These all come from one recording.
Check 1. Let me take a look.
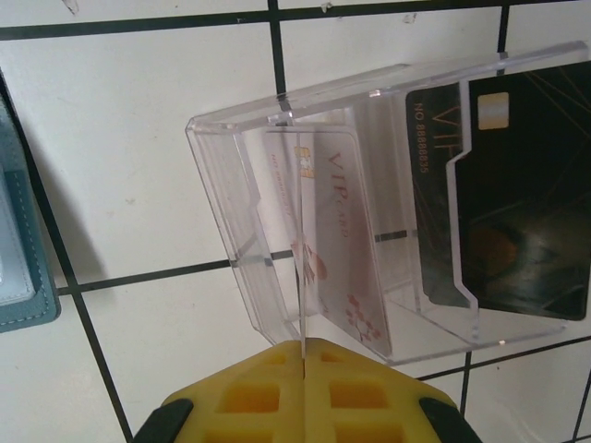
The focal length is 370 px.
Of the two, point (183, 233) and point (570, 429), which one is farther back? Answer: point (570, 429)
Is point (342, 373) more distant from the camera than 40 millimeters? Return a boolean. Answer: true
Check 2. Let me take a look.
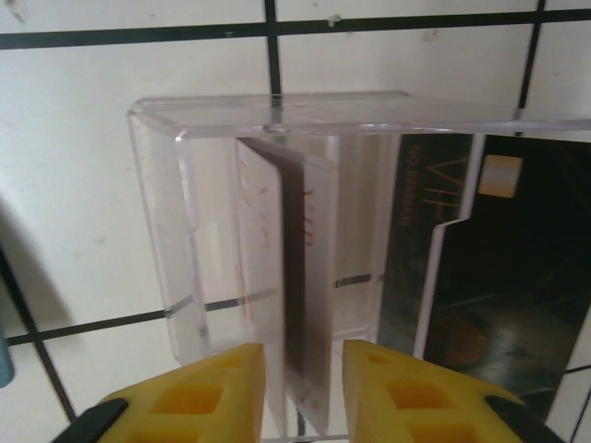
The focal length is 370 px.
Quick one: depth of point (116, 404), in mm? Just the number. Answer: 62
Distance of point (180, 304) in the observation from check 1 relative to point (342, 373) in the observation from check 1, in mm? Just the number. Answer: 118
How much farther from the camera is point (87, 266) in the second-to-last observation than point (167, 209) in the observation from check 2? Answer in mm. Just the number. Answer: 27
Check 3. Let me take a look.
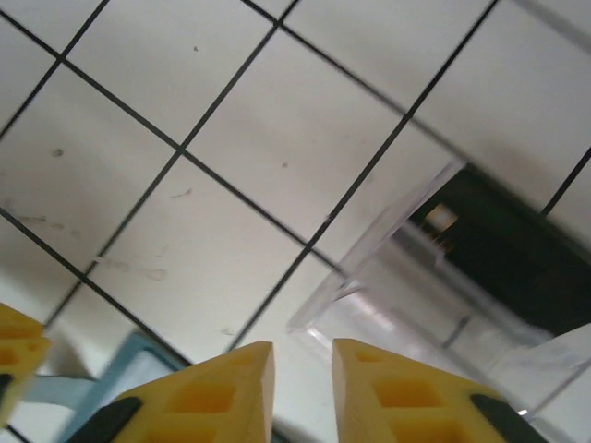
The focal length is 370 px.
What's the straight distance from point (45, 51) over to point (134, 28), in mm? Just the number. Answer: 60
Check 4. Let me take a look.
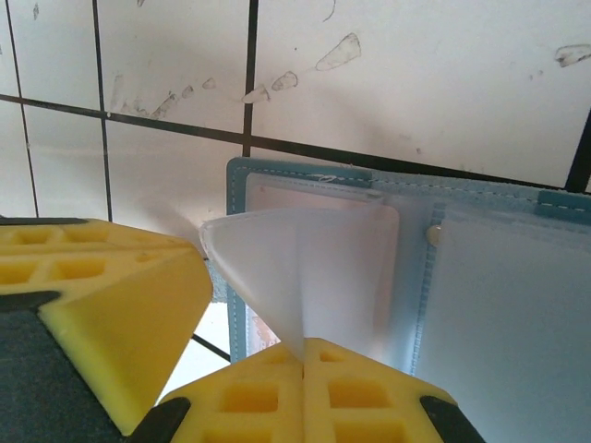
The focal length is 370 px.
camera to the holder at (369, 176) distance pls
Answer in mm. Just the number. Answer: 106
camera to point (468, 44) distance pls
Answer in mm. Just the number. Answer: 88
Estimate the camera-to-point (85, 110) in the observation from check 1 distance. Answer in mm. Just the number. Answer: 136
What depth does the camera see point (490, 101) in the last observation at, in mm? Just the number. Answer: 88
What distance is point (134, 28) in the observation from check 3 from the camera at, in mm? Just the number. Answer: 231
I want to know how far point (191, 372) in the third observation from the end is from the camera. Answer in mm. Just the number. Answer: 73
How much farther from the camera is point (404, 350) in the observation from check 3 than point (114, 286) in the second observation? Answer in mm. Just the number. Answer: 77
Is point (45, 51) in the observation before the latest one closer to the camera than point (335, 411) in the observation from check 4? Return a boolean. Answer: false
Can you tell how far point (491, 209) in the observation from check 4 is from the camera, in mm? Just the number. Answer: 89
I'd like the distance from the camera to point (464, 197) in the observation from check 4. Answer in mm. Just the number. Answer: 93
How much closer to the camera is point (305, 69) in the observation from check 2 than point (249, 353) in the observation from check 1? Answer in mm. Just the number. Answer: 67
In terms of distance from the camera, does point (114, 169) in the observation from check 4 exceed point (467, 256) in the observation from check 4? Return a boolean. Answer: true
